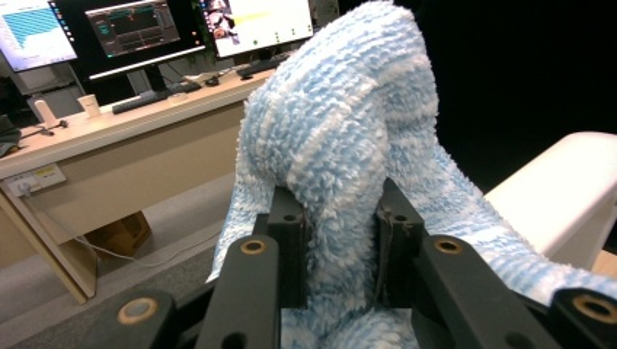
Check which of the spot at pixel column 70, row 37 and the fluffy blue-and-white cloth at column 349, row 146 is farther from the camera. spot at pixel column 70, row 37
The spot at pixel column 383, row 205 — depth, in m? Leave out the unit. 0.087
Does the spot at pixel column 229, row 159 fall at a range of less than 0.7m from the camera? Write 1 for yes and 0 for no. 0
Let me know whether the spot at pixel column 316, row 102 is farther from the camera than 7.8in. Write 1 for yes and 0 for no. 0
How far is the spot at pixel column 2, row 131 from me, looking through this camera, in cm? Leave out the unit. 129.7
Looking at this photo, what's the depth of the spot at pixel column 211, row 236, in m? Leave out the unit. 1.727
